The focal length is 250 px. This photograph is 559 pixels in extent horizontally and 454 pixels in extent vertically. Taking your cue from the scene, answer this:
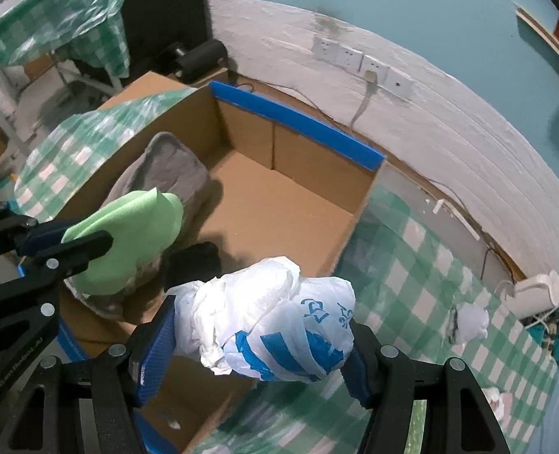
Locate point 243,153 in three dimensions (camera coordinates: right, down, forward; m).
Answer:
(-0.049, -0.104, 0.347)

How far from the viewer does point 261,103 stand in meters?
0.25

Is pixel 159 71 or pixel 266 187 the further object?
pixel 159 71

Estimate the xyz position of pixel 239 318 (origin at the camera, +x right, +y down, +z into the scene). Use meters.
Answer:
(-0.013, 0.030, 0.079)

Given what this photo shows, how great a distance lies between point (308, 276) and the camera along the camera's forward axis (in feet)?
0.91

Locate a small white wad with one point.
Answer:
(473, 320)

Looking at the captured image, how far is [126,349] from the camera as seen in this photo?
0.217ft

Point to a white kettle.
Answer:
(534, 291)

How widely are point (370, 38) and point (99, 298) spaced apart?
829 millimetres

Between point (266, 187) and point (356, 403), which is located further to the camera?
point (266, 187)

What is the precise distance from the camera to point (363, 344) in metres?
0.08

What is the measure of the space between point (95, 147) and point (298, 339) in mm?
467

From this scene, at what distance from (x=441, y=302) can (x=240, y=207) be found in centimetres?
28.9

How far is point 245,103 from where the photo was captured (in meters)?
0.27

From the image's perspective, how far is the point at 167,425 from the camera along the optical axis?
14.3 cm

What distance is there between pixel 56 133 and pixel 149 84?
0.707ft

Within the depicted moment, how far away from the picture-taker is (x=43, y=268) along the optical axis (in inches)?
3.22

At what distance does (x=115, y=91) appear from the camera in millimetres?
597

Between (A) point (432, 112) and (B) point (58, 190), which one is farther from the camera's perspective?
(A) point (432, 112)

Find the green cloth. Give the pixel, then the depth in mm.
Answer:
(132, 233), 148 mm
